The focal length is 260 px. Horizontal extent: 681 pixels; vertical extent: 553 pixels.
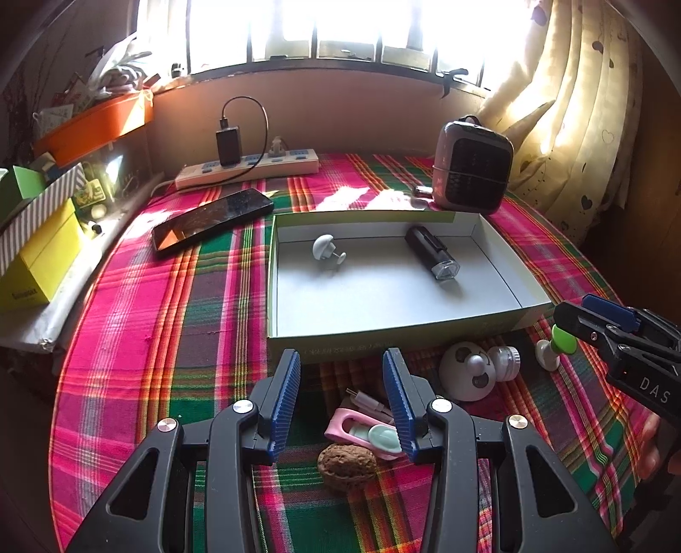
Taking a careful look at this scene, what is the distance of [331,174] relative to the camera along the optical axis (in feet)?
1.375

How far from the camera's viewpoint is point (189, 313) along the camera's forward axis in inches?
7.95

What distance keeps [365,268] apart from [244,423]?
0.195 meters

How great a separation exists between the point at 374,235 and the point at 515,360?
190mm

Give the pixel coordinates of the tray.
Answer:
(273,272)

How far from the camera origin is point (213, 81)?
0.374 metres

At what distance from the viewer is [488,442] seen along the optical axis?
0.061m

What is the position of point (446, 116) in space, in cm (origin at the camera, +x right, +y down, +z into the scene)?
(25.6, -41.7, 49.7)

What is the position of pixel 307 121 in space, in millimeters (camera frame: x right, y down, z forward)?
(-73, -364, 484)

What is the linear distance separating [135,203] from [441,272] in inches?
20.57

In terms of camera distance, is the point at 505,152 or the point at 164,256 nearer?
the point at 164,256

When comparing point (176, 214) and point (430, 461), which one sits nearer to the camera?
point (430, 461)

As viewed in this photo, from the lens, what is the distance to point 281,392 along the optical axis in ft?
0.287

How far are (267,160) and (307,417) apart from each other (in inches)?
15.96

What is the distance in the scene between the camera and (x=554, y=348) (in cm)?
16.5

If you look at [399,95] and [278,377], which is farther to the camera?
[399,95]

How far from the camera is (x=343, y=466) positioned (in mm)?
109

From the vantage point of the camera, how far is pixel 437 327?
16.6cm
